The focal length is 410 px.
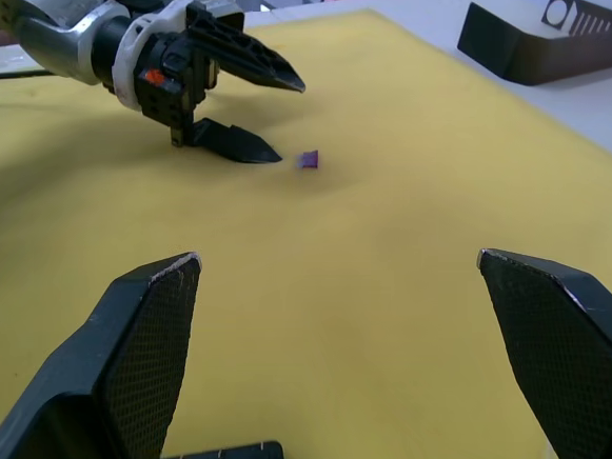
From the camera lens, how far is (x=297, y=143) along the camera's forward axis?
0.346 metres

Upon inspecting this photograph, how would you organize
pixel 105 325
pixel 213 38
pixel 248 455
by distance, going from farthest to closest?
pixel 213 38
pixel 248 455
pixel 105 325

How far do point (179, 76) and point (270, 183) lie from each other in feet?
0.315

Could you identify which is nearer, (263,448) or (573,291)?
(573,291)

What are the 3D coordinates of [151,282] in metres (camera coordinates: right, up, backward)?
(-0.028, -0.010, -0.075)

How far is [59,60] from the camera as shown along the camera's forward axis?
289mm

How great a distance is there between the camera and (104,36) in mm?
282

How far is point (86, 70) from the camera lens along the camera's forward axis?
291 millimetres

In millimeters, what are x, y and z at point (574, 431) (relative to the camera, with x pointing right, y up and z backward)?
(45, -34, -69)

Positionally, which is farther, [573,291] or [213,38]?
[213,38]

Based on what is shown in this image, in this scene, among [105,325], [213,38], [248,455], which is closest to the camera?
[105,325]

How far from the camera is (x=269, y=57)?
0.918 feet

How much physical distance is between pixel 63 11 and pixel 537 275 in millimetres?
331

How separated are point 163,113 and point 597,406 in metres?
0.298

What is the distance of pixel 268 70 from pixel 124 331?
0.802ft

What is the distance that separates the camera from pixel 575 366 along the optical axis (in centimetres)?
6.9

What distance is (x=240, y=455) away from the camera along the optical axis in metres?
0.159

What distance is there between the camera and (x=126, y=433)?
0.204ft

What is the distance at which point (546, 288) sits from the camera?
0.077 metres

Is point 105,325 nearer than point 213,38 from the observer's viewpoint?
Yes

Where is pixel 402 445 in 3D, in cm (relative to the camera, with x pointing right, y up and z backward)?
(4.2, -9.4, -17.8)

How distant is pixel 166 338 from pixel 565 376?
0.072m

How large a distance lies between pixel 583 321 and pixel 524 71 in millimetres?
501
